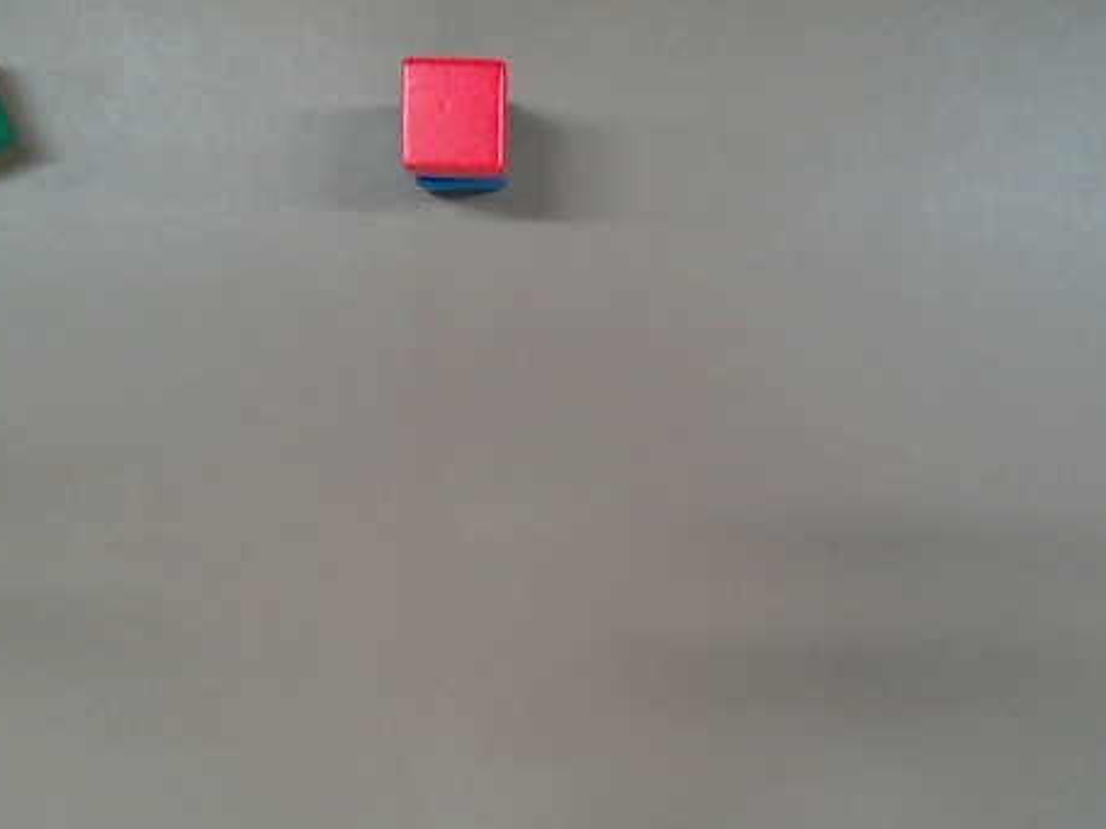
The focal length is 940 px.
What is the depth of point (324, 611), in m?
0.617
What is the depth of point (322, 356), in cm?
57.3
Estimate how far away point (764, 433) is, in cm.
58.5
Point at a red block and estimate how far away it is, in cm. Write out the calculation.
Location: (453, 113)
Opposite edges: (402, 119), (504, 119)
Size in the image = 504 - 402 = 102 px
Actual size: about 5.0 cm
Distance from the camera = focal length * actual size / size in the image = 940 * 5.0 / 102 = 46.1 cm
